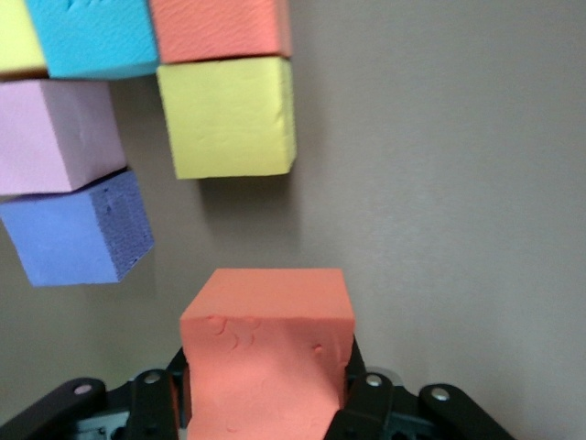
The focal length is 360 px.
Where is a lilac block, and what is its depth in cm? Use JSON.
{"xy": [55, 134], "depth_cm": 19.1}
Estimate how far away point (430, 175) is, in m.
0.244
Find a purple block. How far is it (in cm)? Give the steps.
Pixel: (79, 230)
Endpoints: (67, 193), (91, 283)
Size in pixels = √((91 - 67)² + (283 - 193)²) = 93 px
Real size ≈ 6.1 cm
Distance = focal length × real size / size in pixels = 360 × 6.1 / 93 = 23.6 cm
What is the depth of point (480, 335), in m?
0.289
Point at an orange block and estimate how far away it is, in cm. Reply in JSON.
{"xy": [268, 354], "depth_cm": 12.2}
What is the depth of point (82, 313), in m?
0.311
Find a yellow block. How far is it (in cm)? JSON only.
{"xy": [230, 117], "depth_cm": 18.5}
